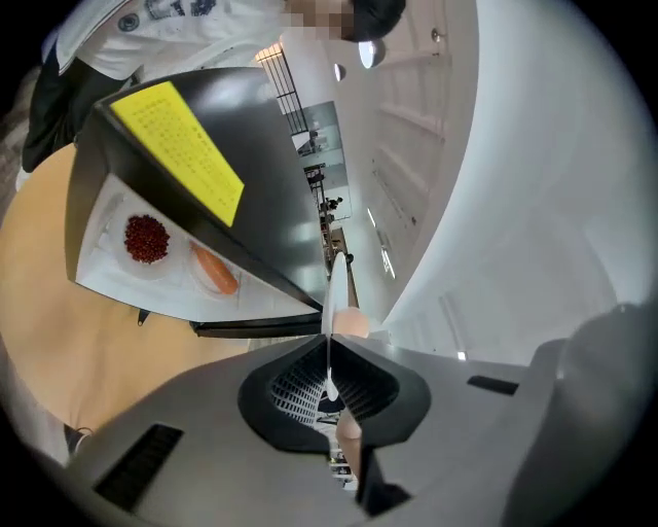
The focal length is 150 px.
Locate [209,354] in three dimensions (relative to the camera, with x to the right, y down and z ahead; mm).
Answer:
(-428, 345, 436)

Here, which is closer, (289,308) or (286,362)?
(286,362)

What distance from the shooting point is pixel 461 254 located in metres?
1.608

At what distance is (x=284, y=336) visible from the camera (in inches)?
14.45

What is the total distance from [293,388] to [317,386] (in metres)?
0.035

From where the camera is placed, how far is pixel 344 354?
8.9cm

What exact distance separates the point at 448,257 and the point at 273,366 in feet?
7.223

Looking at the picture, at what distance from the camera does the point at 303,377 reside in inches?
3.12

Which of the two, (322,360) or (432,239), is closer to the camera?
(322,360)

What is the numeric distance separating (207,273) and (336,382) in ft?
1.147

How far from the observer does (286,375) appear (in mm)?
65

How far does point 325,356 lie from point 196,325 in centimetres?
55.6

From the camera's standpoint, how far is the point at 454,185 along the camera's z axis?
0.808m

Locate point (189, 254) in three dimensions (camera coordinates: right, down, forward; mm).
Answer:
(-290, -12, 267)

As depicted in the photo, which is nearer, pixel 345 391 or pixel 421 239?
pixel 345 391

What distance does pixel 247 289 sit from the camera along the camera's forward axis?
0.404 m

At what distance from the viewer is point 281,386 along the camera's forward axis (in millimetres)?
61

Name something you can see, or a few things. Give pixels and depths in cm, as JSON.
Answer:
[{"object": "carrot", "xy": [213, 269], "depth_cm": 29.3}]
